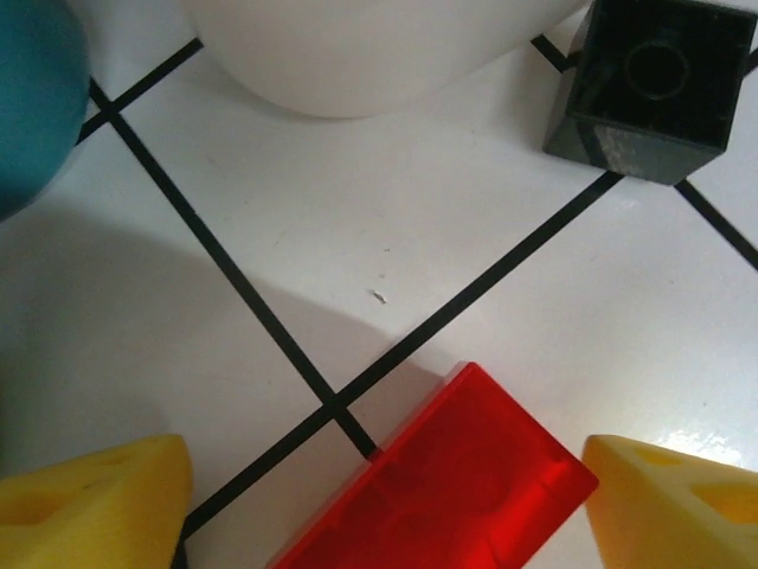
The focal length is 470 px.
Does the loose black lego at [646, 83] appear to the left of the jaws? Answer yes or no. No.
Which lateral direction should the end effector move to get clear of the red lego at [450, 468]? Left.
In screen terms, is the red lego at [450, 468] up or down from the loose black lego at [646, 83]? Down.
